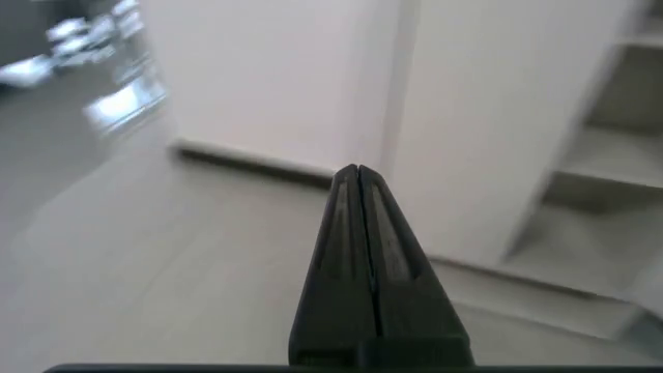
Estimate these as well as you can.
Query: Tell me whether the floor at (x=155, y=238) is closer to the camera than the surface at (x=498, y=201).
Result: no
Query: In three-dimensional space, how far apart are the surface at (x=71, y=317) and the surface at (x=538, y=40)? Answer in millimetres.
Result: 647 mm
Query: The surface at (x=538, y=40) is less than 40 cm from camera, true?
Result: yes
